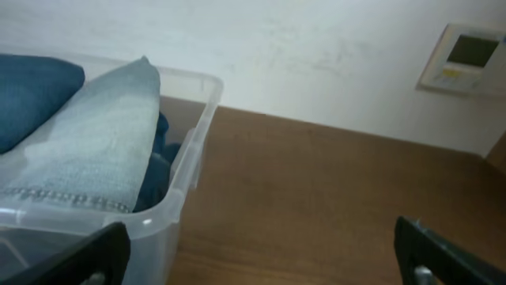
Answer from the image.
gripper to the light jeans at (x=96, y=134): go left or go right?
left
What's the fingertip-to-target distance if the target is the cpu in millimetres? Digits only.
Not visible.
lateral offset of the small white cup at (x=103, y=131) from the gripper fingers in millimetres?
No small white cup in view.
